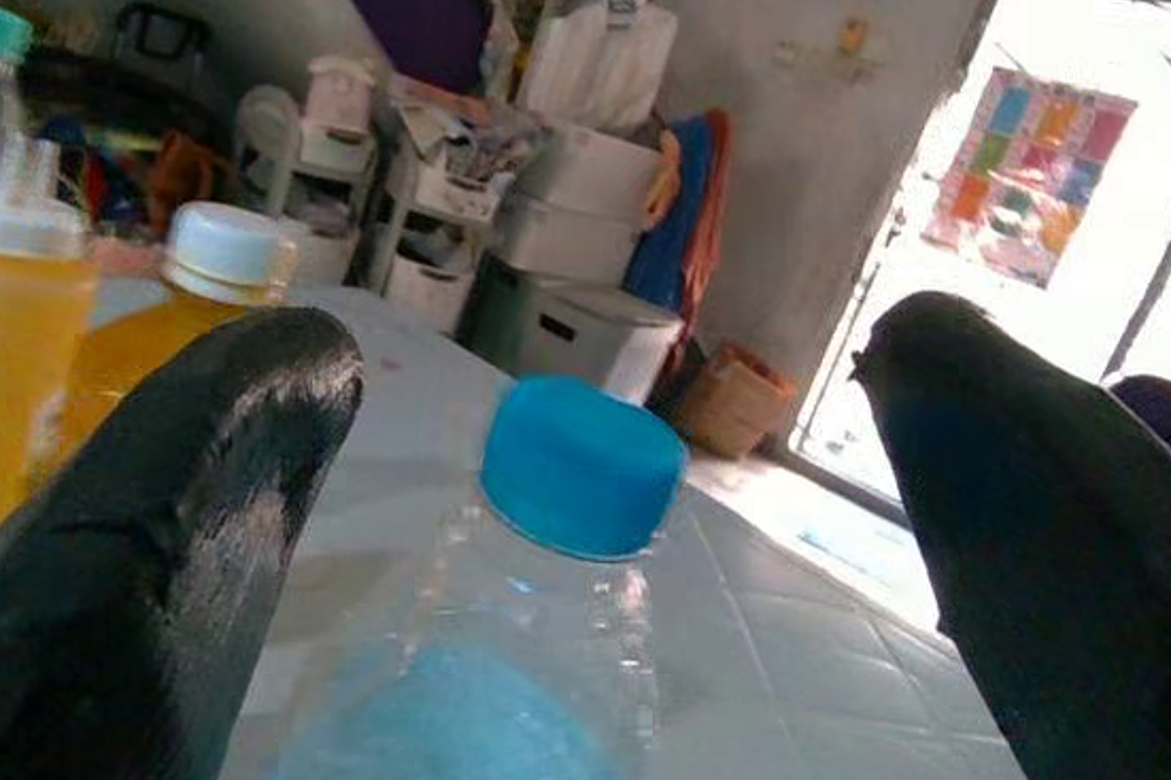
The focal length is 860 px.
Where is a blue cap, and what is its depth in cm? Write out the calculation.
Position in the image: (581, 475)
Endpoints: (492, 432), (666, 510)
Span in pixels = √((666 − 492)² + (510 − 432)²) = 191 px
Real span ≈ 2.8 cm
Distance from the camera = focal length × real span ÷ span in pixels = 860 × 2.8 ÷ 191 = 12.6 cm
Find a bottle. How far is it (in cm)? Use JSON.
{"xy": [491, 691], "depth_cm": 12.3}
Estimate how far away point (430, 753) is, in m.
0.124
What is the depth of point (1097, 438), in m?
0.069
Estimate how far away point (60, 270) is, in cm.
26.8
